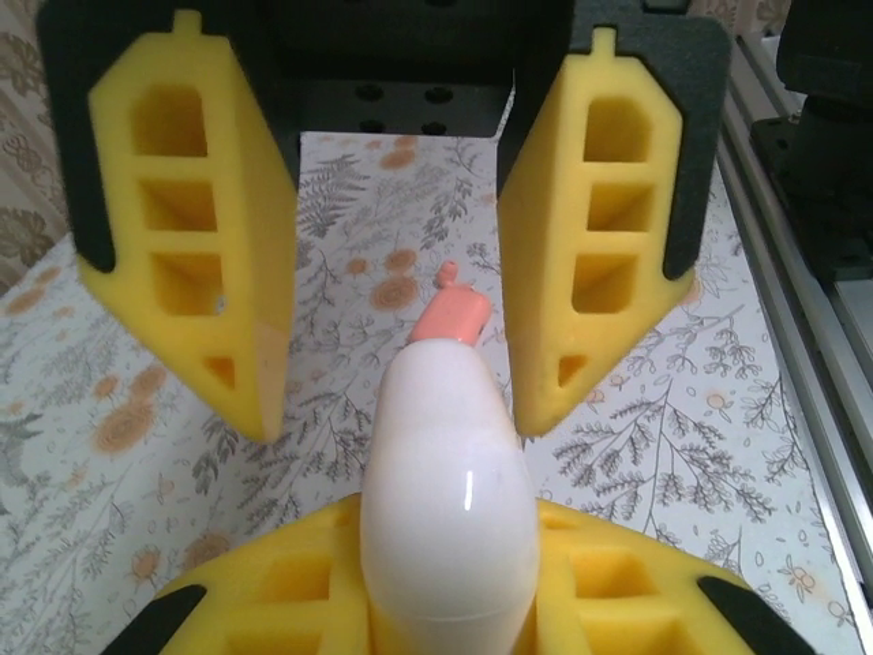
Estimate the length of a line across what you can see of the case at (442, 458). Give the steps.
True size ≈ 1.9 cm
Edge pixels: (370, 458), (524, 458)
Apparent size = 524 - 370 = 154 px
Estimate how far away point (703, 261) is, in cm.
37.3
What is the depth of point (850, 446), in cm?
26.7
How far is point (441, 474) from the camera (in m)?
0.059
